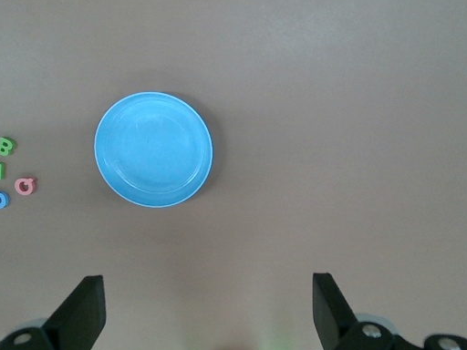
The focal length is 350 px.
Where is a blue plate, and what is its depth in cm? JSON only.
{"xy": [153, 150], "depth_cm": 60.8}
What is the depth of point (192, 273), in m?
0.66
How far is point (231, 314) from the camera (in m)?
0.68
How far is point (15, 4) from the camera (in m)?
0.56
